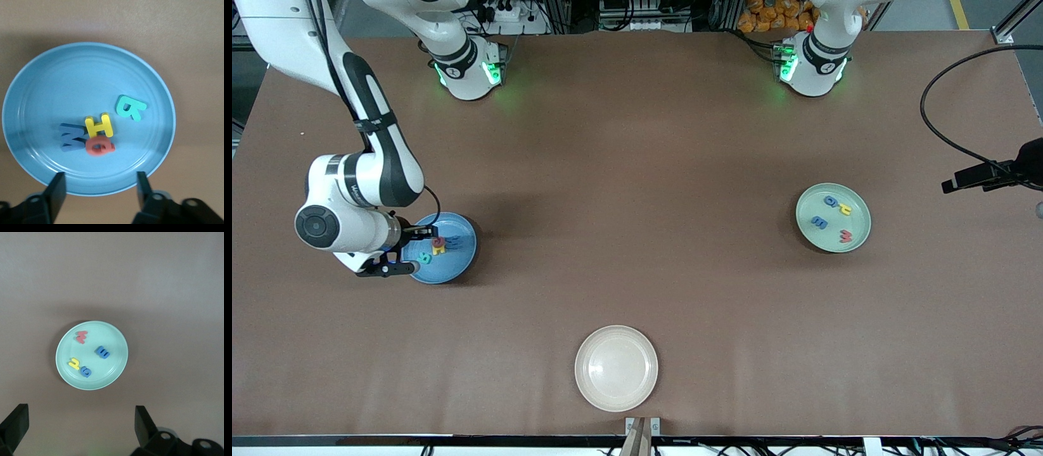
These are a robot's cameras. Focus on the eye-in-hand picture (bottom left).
L/R of the green plate at (115, 372) w.r.t. gripper: Right
fingertips to the green plate at (115, 372) along approach axis: 35.9 centimeters
